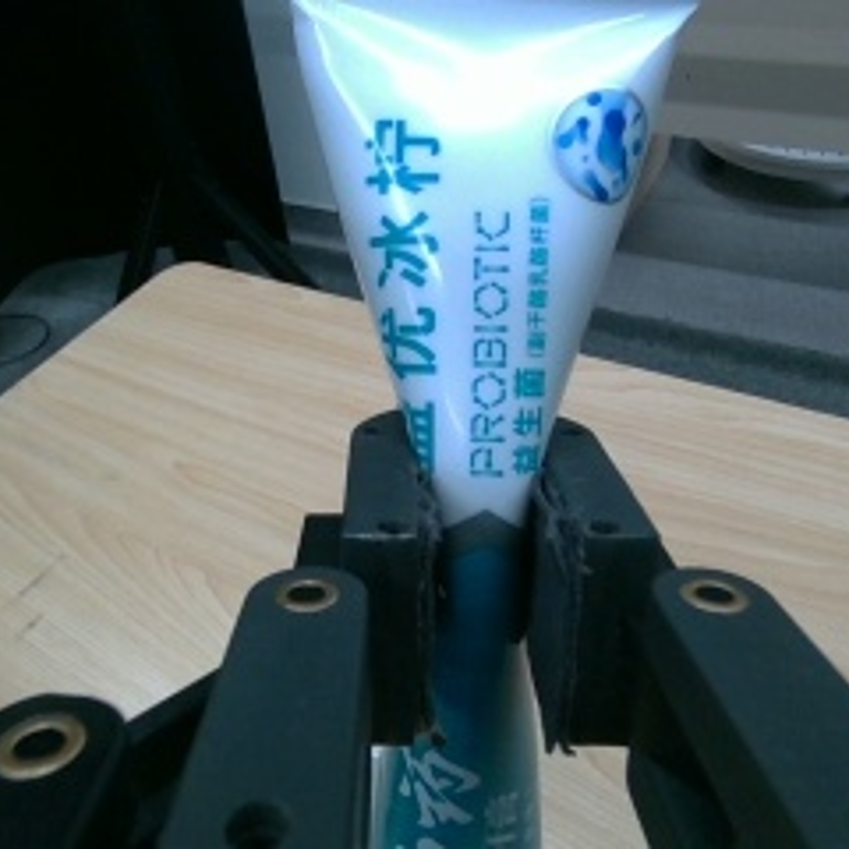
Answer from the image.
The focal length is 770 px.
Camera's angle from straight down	48°
